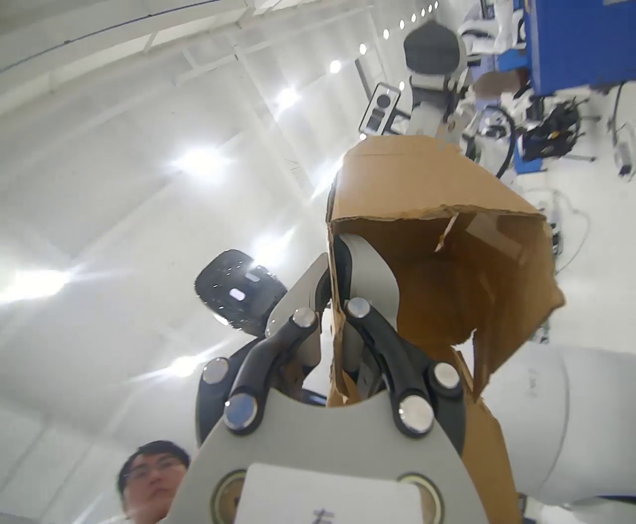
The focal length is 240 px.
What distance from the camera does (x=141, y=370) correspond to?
312.7cm

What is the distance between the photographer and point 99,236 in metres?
2.77

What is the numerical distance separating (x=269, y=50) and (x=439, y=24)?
4.78m

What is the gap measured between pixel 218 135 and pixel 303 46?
2292mm

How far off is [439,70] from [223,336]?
4.09m

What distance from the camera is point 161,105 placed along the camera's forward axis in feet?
9.83

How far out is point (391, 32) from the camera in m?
5.08

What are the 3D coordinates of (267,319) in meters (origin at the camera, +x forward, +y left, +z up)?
(0.543, 0.132, -0.152)

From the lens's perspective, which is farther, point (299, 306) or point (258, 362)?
point (299, 306)

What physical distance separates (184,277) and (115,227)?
105.9cm

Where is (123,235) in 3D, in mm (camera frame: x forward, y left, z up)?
(2931, 2615, 232)

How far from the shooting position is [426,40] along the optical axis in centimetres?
20.2

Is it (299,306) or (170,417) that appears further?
(170,417)

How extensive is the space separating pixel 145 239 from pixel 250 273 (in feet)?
10.98

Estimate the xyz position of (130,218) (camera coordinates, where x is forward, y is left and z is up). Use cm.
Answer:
(293.8, 252.4, 45.7)

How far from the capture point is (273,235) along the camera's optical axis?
13.127 feet

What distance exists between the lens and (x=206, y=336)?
11.574 ft

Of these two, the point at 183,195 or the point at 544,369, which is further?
the point at 183,195

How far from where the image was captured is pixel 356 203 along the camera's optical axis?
0.335 feet

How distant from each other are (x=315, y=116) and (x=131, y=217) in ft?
10.94

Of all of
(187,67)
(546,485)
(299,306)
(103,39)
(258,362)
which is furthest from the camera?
(187,67)

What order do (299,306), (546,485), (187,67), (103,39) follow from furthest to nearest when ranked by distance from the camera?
(187,67) > (103,39) > (546,485) > (299,306)

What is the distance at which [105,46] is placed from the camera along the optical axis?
2.27m
